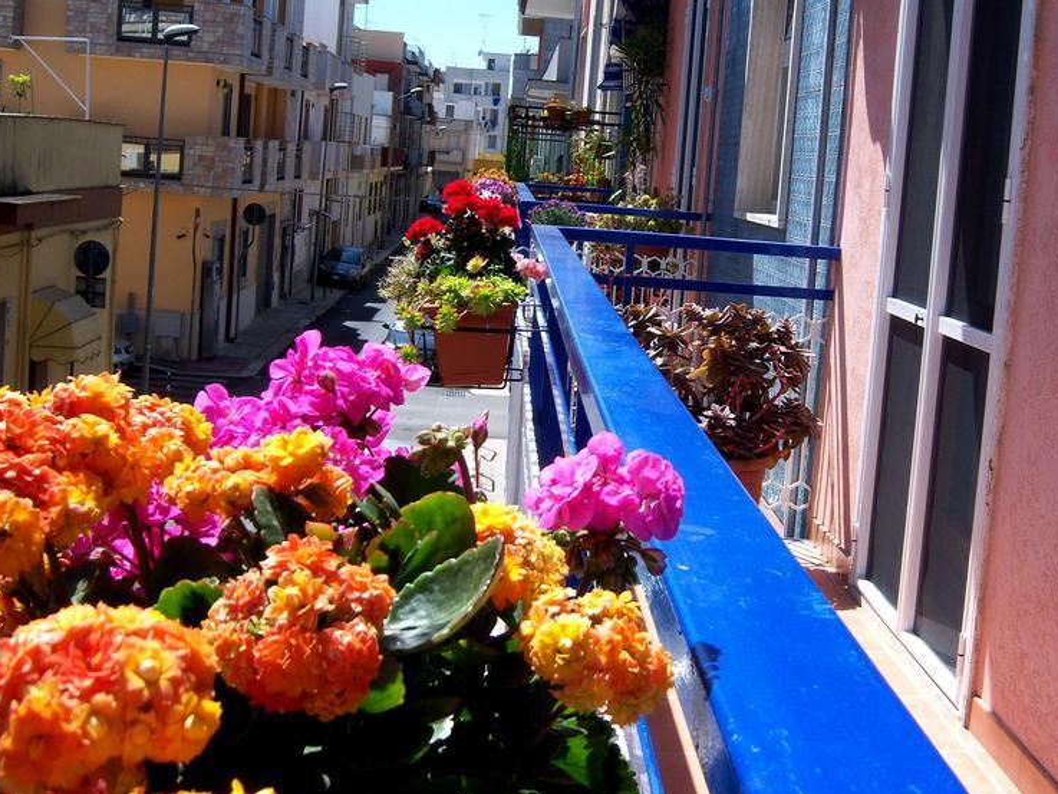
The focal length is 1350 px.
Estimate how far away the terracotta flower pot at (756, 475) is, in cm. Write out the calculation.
Opposite edges: (726, 460), (780, 459)
Actual size ~ 19.6 cm
Size in the image = sqrt((780 - 726)**2 + (460 - 459)**2) = 54 px
Depth = focal length * actual size / size in the image = 1350 * 19.6 / 54 = 490.0 cm
